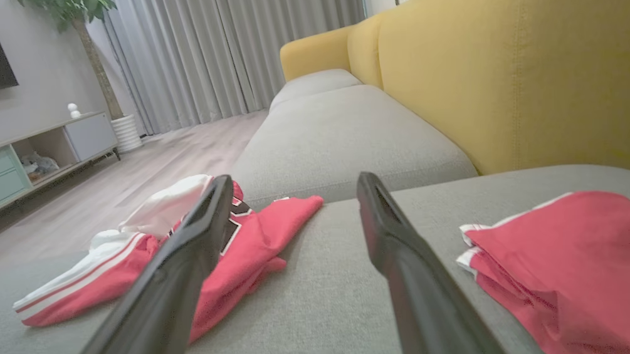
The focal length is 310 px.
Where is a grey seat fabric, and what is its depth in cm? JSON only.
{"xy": [336, 133], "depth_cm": 77.4}
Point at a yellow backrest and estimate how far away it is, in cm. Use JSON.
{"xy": [537, 51], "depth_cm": 45.4}
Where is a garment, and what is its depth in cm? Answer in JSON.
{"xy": [582, 263], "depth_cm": 19.5}
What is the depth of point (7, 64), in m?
2.256
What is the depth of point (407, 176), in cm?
57.1
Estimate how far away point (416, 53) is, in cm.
90.9
